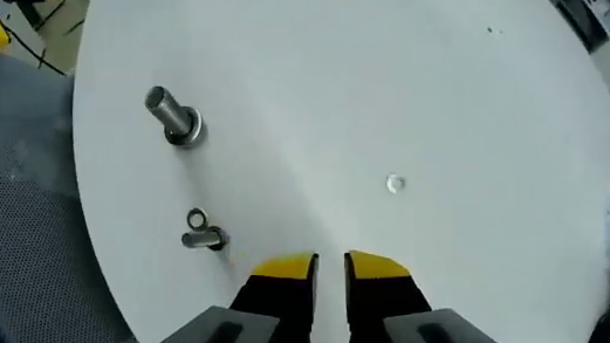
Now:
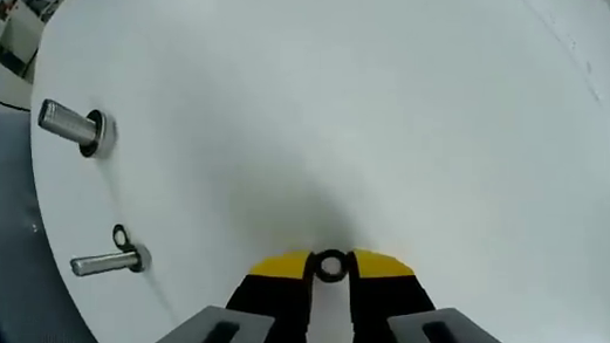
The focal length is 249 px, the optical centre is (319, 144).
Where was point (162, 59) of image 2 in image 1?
[256, 78]
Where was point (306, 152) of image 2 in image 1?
[371, 177]
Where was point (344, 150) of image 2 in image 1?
[395, 179]
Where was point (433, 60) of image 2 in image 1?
[456, 127]
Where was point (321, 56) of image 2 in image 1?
[386, 112]
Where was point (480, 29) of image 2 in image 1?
[491, 107]
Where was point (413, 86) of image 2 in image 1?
[441, 143]
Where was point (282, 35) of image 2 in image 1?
[360, 89]
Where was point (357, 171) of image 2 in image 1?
[401, 194]
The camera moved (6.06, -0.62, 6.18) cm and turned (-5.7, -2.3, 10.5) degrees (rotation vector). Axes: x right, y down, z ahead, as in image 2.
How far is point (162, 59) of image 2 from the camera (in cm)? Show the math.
Match in image 1: (256, 78)
Lens distortion: too large to triangulate
Depth by eye ≈ 15.8 cm
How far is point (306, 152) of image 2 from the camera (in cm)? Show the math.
Match in image 1: (371, 177)
Lens distortion: small
With the camera's turn undone = (371, 177) rotated by (5.7, 2.3, -10.5) degrees = (384, 141)
Shift in x = 384 - 306 = 78 px
Pixels from centre = 384 - 319 = 65 px
Depth = (focal length · move right - pixels from centre · move ahead) / shift = (249 · 6.06 - 65 · 6.18) / 78 = (1508.94 - 401.7) / 78 = 1107.24 / 78 = 14.2 cm
